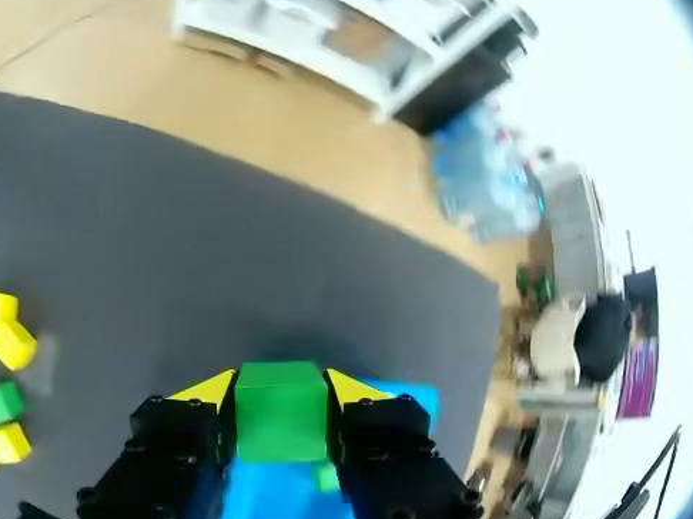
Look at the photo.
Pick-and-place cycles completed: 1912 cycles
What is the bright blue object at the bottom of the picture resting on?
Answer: The bright blue object is resting on the dark grey table.
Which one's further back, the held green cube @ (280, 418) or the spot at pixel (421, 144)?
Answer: The spot at pixel (421, 144)
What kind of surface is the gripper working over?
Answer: A dark grey tabletop
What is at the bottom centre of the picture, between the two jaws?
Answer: It is a green cube held by the gripper.
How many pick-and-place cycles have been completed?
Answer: 1912 pick-and-place cycles have been completed.
